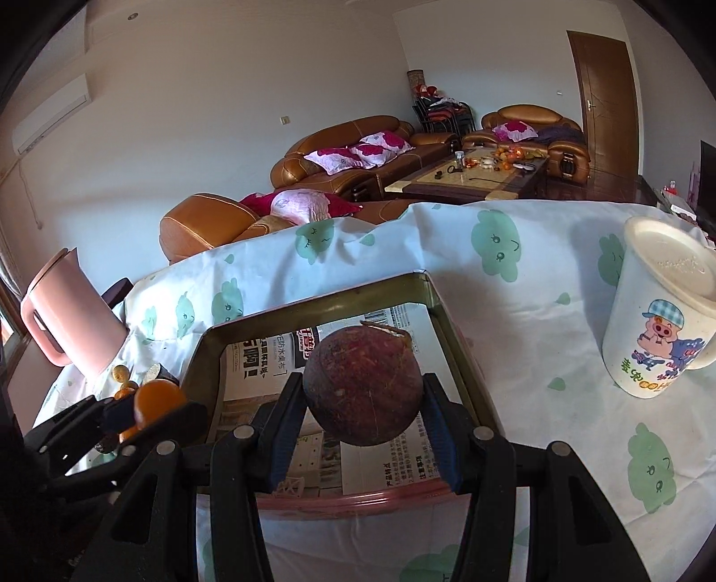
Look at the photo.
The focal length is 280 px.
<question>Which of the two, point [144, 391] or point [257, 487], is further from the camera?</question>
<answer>Point [144, 391].</answer>
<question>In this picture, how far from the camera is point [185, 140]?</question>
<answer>Approx. 1.7 metres.</answer>
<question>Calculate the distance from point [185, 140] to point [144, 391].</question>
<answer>Approx. 2.5 metres.</answer>
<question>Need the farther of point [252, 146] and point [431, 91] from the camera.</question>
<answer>Point [431, 91].</answer>
